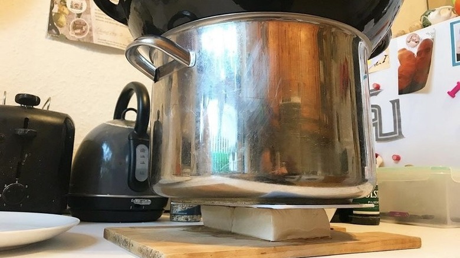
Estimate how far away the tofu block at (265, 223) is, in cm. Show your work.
Edge pixels: (202, 221), (330, 226)
Actual size ≈ 15.9 cm
Size in the image = √((330 − 202)² + (226 − 221)²) = 128 px
Focal length ≈ 410 px
Depth = focal length × actual size / size in the image = 410 × 15.9 / 128 = 50.9 cm
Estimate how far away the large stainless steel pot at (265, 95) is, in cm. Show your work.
Edge pixels: (125, 53), (370, 53)
Actual size ≈ 28.1 cm
Size in the image = 370 − 125 = 245 px
Depth = focal length × actual size / size in the image = 410 × 28.1 / 245 = 47.0 cm
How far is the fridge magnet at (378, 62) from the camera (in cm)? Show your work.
Edge pixels: (388, 49), (369, 73)
Actual size ≈ 9.3 cm
Size in the image = √((388 − 369)² + (73 − 49)²) = 31 px
Depth = focal length × actual size / size in the image = 410 × 9.3 / 31 = 123.0 cm
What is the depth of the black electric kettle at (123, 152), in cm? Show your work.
Edge pixels: (129, 82), (128, 222)
Actual size ≈ 26.0 cm
Size in the image = √((129 − 128)² + (222 − 82)²) = 140 px
Depth = focal length × actual size / size in the image = 410 × 26.0 / 140 = 76.1 cm
